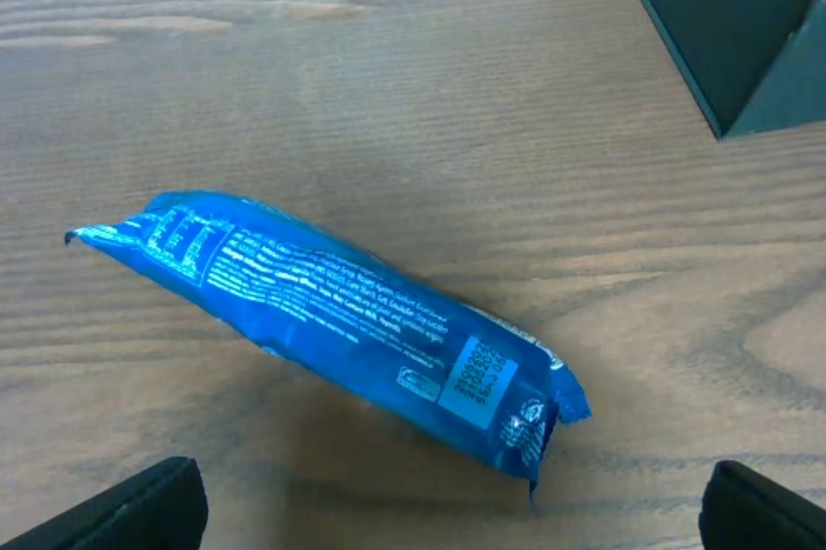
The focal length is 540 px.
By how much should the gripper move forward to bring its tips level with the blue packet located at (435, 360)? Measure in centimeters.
7.0
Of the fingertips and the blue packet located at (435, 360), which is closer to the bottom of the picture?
the fingertips
